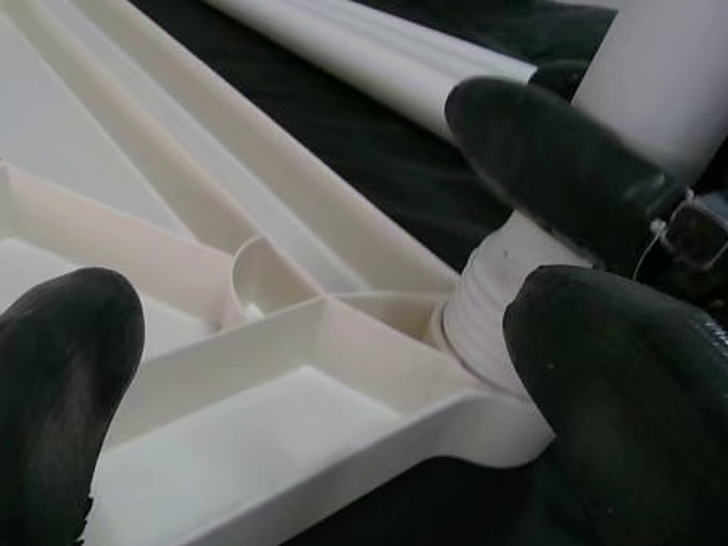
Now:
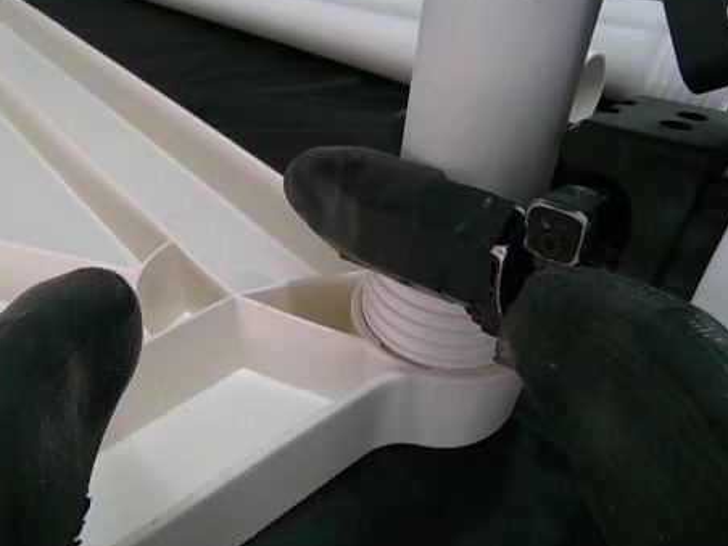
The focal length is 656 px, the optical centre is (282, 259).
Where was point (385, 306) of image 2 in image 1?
[472, 325]
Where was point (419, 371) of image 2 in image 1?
[494, 392]
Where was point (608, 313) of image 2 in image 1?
on the gripper
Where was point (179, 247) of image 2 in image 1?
[270, 242]
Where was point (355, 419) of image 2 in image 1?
[424, 430]
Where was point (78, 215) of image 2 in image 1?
[147, 190]
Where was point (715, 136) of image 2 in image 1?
out of view
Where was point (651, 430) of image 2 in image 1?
on the gripper
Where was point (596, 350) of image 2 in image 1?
on the gripper
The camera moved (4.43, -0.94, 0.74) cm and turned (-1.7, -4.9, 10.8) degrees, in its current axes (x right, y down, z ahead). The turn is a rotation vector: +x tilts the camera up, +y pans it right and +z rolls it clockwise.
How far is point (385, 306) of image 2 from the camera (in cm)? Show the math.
Match in image 1: (472, 325)
Lens distortion: small
Without the rotation = (472, 325) rotated by (1.7, 4.9, -10.8) degrees = (541, 264)
Disparity in x = 541 − 385 = 156 px
Pixels from centre = 541 − 282 = 259 px
Depth = (focal length × move right − pixels from centre × move ahead) / disparity = (656 × 4.43 − 259 × 0.74) / 156 = (2906.08 − 191.66) / 156 = 2714.42 / 156 = 17.4 cm
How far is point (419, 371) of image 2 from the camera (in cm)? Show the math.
Match in image 1: (494, 392)
Lens distortion: small
Without the rotation = (494, 392) rotated by (1.7, 4.9, -10.8) degrees = (577, 328)
Disparity in x = 577 − 419 = 158 px
Pixels from centre = 577 − 282 = 295 px
Depth = (focal length × move right − pixels from centre × move ahead) / disparity = (656 × 4.43 − 295 × 0.74) / 158 = (2906.08 − 218.3) / 158 = 2687.78 / 158 = 17.0 cm
